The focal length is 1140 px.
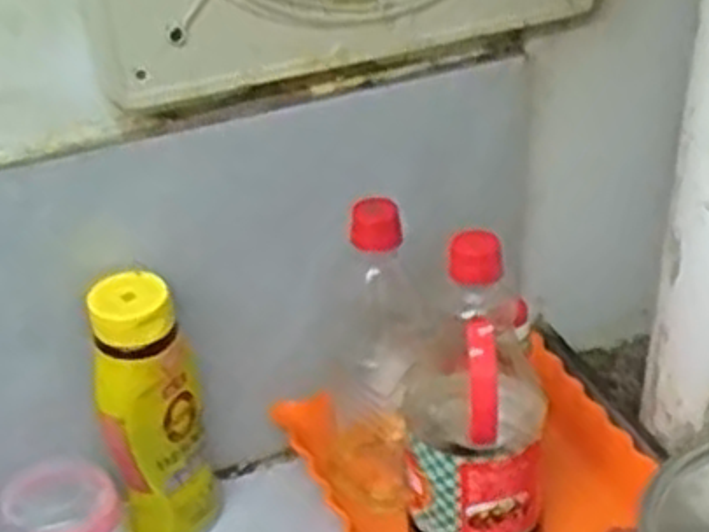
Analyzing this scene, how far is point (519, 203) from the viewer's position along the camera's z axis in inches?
37.09

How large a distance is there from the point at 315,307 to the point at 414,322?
88mm

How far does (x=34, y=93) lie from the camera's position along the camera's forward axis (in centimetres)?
73.1

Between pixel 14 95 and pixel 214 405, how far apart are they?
31.2 centimetres

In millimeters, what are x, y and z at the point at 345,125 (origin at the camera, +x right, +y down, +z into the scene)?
(-4, -98, 842)

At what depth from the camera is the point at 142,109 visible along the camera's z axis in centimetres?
77.1

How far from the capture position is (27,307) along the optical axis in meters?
0.828

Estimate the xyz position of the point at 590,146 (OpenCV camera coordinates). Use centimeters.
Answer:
(19.2, -9.5, 92.3)

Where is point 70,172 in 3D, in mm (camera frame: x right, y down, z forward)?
(-182, -58, 780)

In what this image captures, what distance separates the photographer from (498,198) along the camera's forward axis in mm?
930

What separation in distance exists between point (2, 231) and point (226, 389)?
0.228 metres

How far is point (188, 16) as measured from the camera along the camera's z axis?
2.446ft

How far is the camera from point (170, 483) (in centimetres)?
86.0

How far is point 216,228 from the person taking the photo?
85.6 cm

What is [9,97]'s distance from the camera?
2.389 ft
